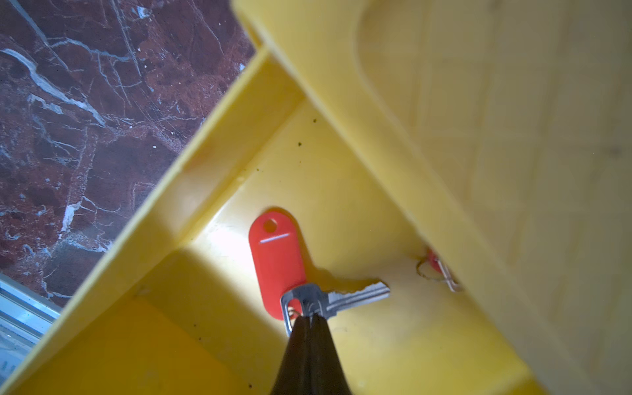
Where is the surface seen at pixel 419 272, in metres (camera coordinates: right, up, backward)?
(0.054, -0.033, -0.108)

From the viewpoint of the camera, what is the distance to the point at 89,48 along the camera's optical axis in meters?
0.231

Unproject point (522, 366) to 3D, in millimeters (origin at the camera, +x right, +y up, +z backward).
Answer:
(116, -84, -119)

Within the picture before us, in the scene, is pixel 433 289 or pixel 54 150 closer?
pixel 433 289

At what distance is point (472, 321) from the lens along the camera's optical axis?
11.4 centimetres

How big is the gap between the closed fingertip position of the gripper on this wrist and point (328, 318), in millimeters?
18

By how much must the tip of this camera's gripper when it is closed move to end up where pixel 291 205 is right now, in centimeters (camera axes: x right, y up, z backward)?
(-0.9, 4.8, -1.0)

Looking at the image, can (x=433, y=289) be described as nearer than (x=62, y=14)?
Yes

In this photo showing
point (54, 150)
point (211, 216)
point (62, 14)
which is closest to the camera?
point (211, 216)

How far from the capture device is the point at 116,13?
0.224 meters

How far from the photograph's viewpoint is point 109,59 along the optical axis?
23.3 centimetres

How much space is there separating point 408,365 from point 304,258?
0.083 m

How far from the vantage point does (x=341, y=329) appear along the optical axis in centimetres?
11.9

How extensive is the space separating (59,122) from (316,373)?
13.94 inches

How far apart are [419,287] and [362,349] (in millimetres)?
45

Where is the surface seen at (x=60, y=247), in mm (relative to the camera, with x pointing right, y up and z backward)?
(-306, -56, -272)

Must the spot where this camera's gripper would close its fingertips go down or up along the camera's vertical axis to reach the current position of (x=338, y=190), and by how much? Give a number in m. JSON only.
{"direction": "up", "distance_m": 0.054}

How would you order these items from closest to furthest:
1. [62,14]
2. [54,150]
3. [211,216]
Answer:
[211,216], [62,14], [54,150]

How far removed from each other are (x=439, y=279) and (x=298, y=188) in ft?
0.265

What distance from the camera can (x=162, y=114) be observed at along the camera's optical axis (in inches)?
9.58

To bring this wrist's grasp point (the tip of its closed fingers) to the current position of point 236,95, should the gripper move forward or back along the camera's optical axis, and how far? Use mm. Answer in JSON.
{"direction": "back", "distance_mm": 54}

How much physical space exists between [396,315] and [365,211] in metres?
0.056

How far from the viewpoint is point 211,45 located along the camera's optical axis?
231 mm

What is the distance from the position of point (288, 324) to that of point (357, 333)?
3.8cm

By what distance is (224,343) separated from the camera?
126 millimetres

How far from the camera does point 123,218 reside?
0.266 m

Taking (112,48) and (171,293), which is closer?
(171,293)
